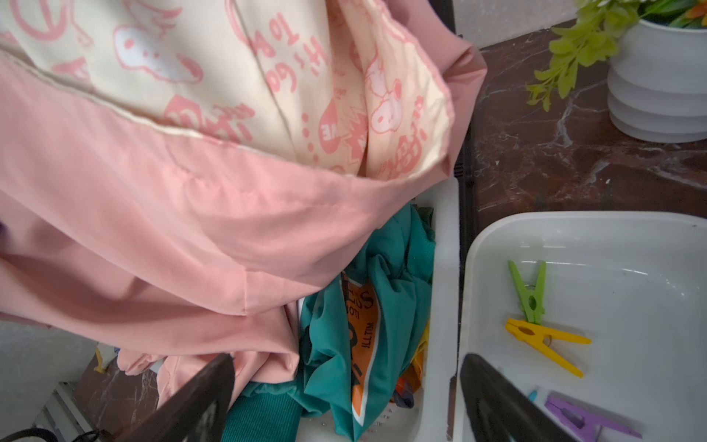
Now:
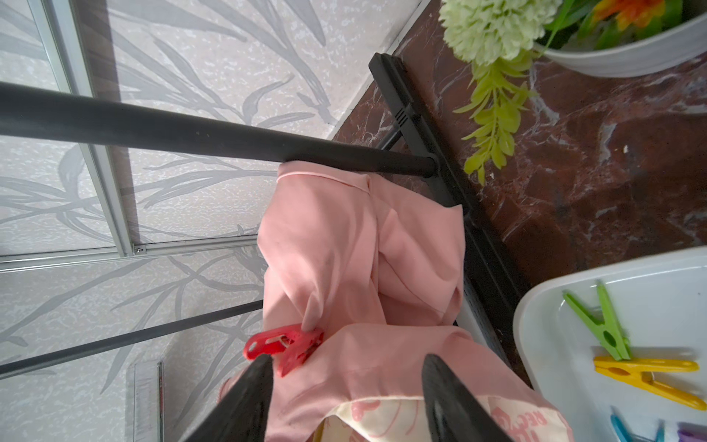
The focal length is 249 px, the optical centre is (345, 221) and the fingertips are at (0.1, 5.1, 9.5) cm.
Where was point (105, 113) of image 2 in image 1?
out of view
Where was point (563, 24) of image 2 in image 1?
[661, 8]
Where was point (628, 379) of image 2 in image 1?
[531, 339]
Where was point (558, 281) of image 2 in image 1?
[517, 216]
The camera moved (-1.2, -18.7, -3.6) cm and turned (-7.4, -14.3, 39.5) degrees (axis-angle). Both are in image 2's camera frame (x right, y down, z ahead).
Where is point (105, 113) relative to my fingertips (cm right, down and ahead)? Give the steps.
Same point in image 1: out of view, so can't triangulate
Estimated depth ≈ 12.5 cm
Right of the camera ≈ -12.1 cm
Down from the camera ≈ -5.1 cm
From the fingertips = (right, down, depth) - fingertips = (-12.1, -5.1, 12.5) - (0.1, 5.1, 9.5) = (-12.2, -10.2, 3.0) cm
Between the fingers? no
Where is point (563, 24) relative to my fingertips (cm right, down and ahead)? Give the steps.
Same point in image 1: (661, 8)
Lens distortion: small
Without the rotation = (661, 8) rotated by (7.4, 14.3, -39.5) degrees = (589, -468)
Parallax in y = -468 - 24 = -492 px
Pixels from centre = -468 - 221 = -689 px
Depth = (focal length · move down - pixels from centre · move ahead) / parallax = (249 · (-18.7) - (-689) · (-3.6)) / (-492) = (-4656.3 - 2480.4) / (-492) = -7136.7 / (-492) = 14.5 cm
Right of the camera ≈ 12.8 cm
Down from the camera ≈ -10.8 cm
From the fingertips = (right, down, depth) - fingertips = (12.8, -10.8, 14.5) - (0.1, 5.1, 9.5) = (12.7, -15.9, 5.0) cm
Between the fingers? no
